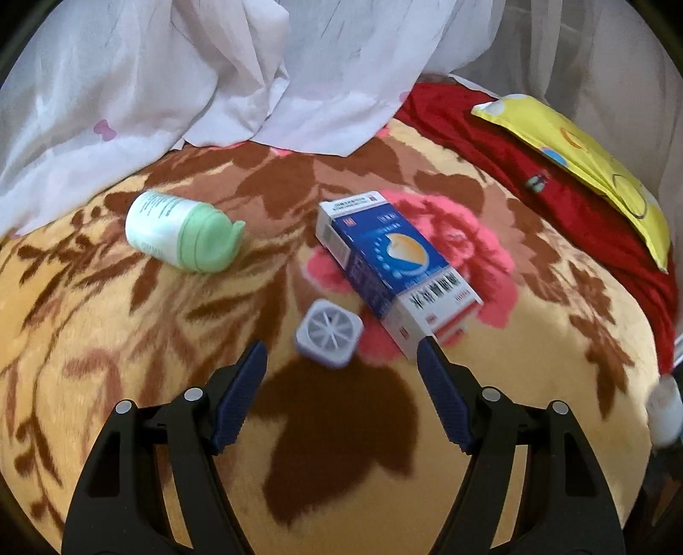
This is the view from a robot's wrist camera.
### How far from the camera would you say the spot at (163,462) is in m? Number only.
0.083

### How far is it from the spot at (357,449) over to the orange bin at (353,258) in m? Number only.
orange bin not found

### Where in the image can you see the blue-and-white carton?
(395,271)

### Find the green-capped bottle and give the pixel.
(184,233)

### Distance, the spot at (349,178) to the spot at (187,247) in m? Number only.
0.182

